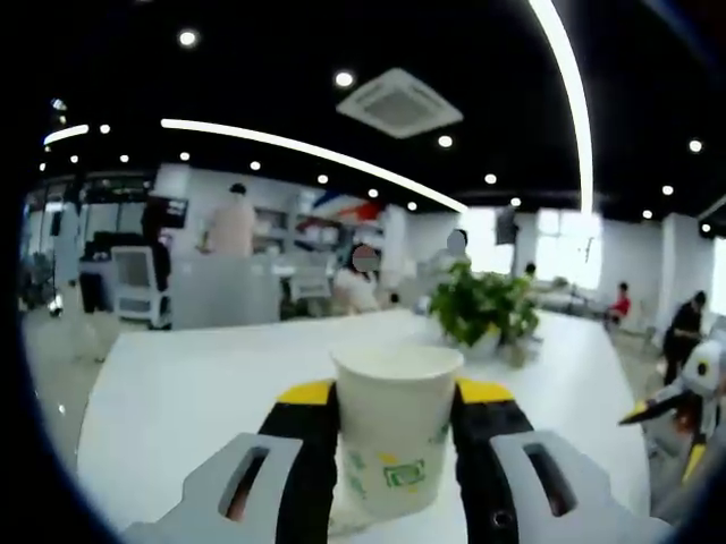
* **closest between the spot at x=394, y=126 and the spot at x=446, y=211:** spot at x=394, y=126
* **the spot at x=484, y=314 range from camera (m):** 0.66
* **more distant: the spot at x=388, y=444 or the spot at x=427, y=252:** spot at x=427, y=252
* **more remote of the spot at x=279, y=195 and the spot at x=238, y=398:** spot at x=279, y=195
* **distance from the spot at x=427, y=252 to the spot at x=238, y=398 (m):** 6.56
